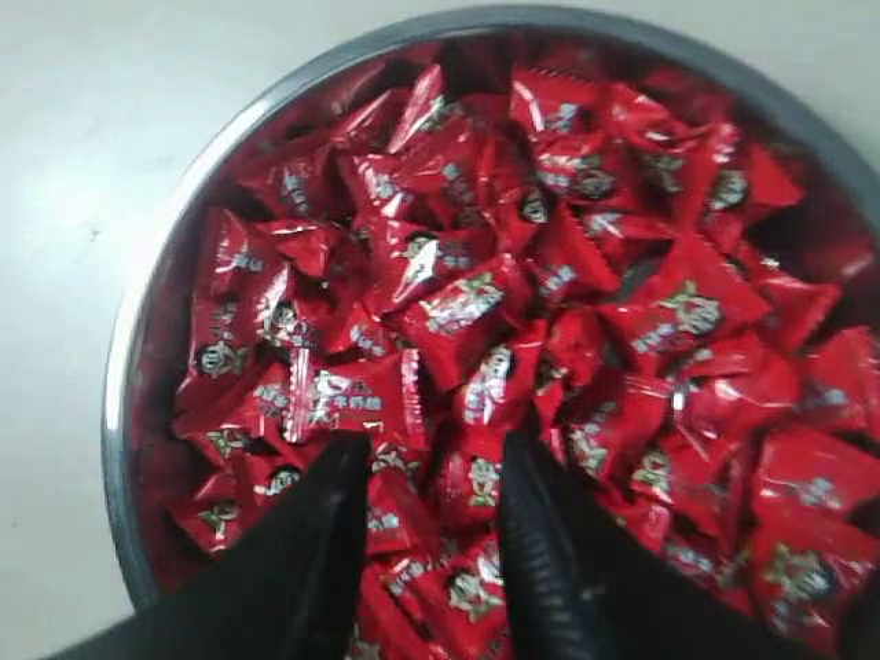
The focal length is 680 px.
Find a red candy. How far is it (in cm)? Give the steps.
Position in the image: (695, 301)
Edge pixels: (629, 359), (733, 266)
Size in pixels = √((733 − 629)² + (359 − 266)²) = 140 px
True size ≈ 3.8 cm
Depth = focal length × true size / size in pixels = 680 × 3.8 / 140 = 18.5 cm
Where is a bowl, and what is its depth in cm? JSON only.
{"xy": [827, 239], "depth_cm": 18.1}
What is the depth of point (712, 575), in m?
0.177
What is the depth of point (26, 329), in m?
0.267
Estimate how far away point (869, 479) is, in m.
0.169
